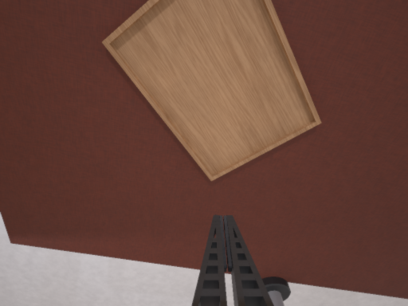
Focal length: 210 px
Prompt: How far from the camera would you say the tray at column 216, row 76 is? Use a full sentence.
Response: The camera sees the tray at column 216, row 76 at a depth of 28.8 centimetres.

Prompt: How far does the tray at column 216, row 76 sit from the point at column 284, row 212? Use a full sentence.
Response: As the crow flies, the point at column 284, row 212 to the tray at column 216, row 76 is 29.4 centimetres.

Prompt: Which one's nearer, the point at column 404, row 242 or the point at column 316, row 140? Use a full sentence.
Response: Looking at the point at column 404, row 242 and the point at column 316, row 140, the camera sits closer to the point at column 316, row 140.

Prompt: From where this photo was taken, how far away is the point at column 177, row 111? Use a full sentence.
Response: The range from the camera to the point at column 177, row 111 is 31.2 centimetres.

Prompt: Distance from camera to the point at column 284, row 212: does it exceed 20 centimetres? Write 1 for yes and 0 for no.
Response: 1

Prompt: camera to the point at column 369, row 175 distance pls
Use a full sentence.
Response: Looking through the camera, the point at column 369, row 175 is about 37.0 centimetres away.

Prompt: From the camera, how far is the point at column 251, row 147? Use a full sentence.
Response: The photo places the point at column 251, row 147 at a depth of 34.0 centimetres.

Prompt: Checking: how far is the point at column 249, row 184 from my camera right now? Use a full sentence.
Response: The depth of the point at column 249, row 184 is 38.0 centimetres.

